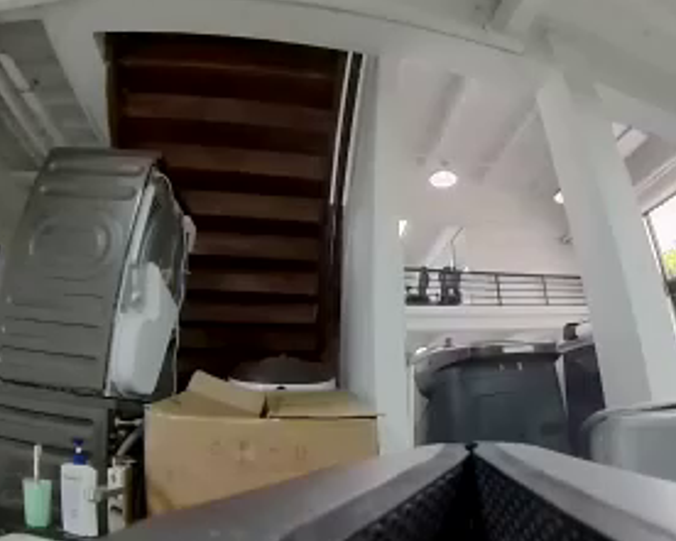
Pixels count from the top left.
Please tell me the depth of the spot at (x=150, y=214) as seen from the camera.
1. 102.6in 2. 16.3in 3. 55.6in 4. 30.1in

3

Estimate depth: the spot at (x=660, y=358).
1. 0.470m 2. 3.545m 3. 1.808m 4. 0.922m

4

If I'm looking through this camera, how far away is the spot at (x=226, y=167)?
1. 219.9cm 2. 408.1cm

1

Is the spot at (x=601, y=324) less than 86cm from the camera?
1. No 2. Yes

1

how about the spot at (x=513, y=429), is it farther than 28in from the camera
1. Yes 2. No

1

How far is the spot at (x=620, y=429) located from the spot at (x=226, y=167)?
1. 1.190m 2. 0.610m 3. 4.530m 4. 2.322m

4

